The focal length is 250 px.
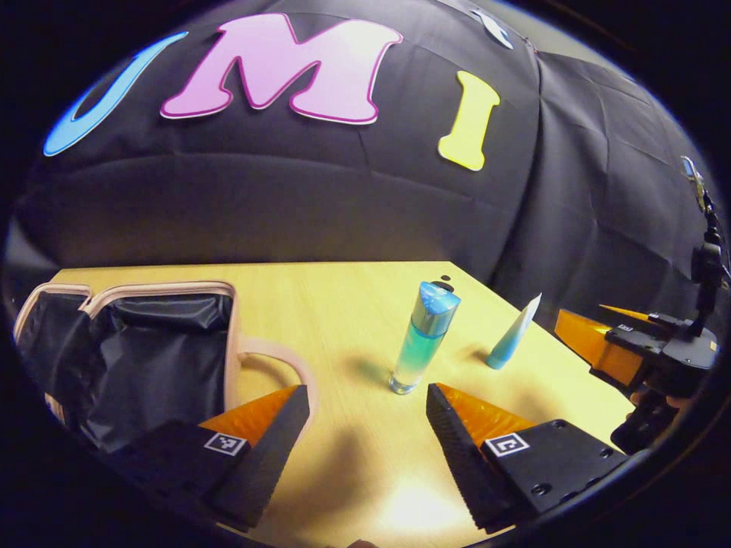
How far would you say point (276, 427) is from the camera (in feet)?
0.272

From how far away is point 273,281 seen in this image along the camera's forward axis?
385 millimetres

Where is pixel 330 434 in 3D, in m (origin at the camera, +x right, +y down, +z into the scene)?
(-0.033, 0.169, 0.178)

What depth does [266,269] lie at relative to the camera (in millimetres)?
411

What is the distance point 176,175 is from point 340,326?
367 mm

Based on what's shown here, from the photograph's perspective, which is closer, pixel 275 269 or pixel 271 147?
pixel 271 147

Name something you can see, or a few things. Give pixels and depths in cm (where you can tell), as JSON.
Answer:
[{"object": "pale yellow wood-grain table", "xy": [354, 304], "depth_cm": 37.9}, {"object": "clear bottle", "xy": [424, 339]}, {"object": "open suitcase", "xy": [133, 350]}]

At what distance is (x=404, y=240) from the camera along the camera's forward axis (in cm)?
49.4

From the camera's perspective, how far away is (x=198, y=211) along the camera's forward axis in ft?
1.027

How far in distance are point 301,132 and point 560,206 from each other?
0.668 m

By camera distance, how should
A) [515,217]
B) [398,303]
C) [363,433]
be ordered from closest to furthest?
1. [363,433]
2. [398,303]
3. [515,217]

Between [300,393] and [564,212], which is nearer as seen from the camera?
[300,393]

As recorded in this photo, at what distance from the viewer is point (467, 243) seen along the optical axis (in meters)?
0.563

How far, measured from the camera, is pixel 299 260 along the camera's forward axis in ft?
1.462

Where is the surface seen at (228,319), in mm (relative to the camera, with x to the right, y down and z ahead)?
(-154, 57, 238)

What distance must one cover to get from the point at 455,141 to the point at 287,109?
32.3cm

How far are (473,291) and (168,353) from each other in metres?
0.543

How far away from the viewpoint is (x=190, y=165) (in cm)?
26.0
